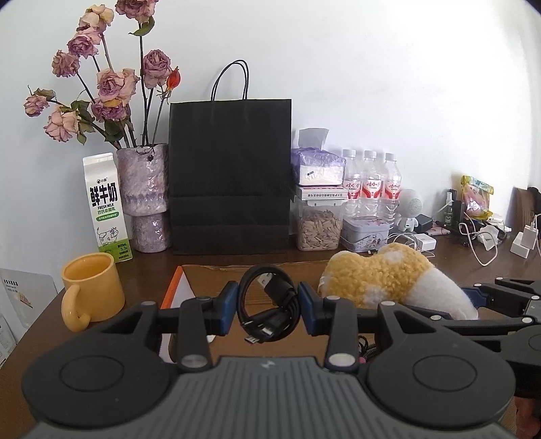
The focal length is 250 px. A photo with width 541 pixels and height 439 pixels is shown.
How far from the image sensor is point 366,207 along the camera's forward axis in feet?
2.00

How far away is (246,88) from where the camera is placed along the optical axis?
19.40 inches

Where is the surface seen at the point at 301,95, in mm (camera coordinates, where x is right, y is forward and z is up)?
(78, 554, 316)

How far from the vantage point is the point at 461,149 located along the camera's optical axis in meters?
0.64

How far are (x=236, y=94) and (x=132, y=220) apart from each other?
37.8 centimetres

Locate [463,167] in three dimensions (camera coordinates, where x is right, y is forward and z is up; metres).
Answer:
(0.659, 0.659, 0.197)

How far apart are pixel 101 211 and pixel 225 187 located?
0.27 metres

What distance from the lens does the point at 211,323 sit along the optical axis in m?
0.09

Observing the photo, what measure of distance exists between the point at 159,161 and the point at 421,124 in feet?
2.32

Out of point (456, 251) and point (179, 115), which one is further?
point (456, 251)

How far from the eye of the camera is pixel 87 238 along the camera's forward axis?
2.002 ft

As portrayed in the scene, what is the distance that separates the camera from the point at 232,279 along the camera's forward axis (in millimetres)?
355

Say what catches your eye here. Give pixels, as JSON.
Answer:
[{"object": "coiled cable", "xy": [271, 304]}]

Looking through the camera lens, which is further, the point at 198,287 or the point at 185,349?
the point at 198,287

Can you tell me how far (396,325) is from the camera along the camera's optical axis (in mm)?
75

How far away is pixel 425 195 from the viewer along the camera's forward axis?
2.218 feet

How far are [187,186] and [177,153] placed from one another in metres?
0.07

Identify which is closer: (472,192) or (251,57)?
(251,57)
